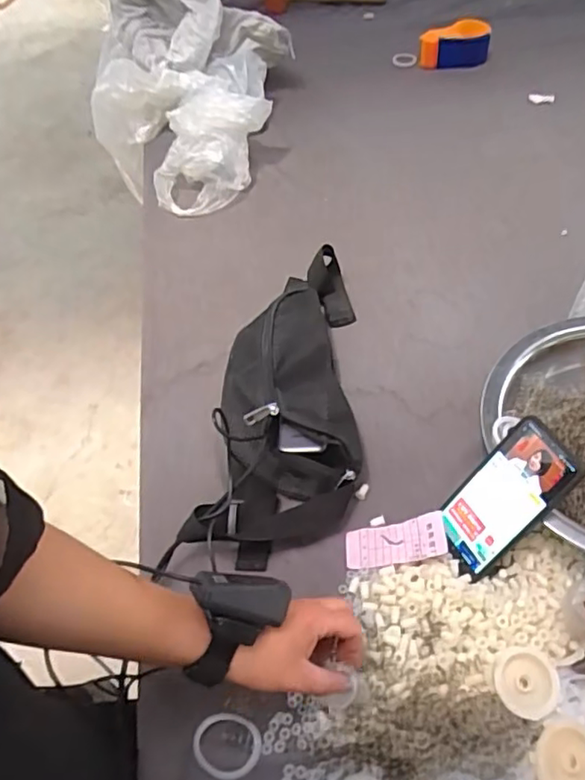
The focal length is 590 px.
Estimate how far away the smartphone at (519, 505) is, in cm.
56.6
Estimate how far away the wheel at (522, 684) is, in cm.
48.9
